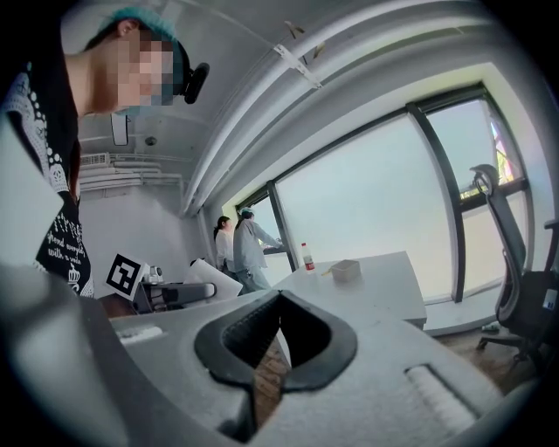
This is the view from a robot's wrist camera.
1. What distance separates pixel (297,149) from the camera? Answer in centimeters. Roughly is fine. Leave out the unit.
110
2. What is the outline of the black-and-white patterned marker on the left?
The marker is square.
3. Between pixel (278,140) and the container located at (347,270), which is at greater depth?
pixel (278,140)
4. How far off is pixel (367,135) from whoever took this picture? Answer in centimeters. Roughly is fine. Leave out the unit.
94
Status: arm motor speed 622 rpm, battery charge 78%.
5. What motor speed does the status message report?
622 rpm
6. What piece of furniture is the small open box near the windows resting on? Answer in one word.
Table
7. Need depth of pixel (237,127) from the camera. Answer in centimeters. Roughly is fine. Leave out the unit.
100
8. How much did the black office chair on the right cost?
The photo can't tell us that.
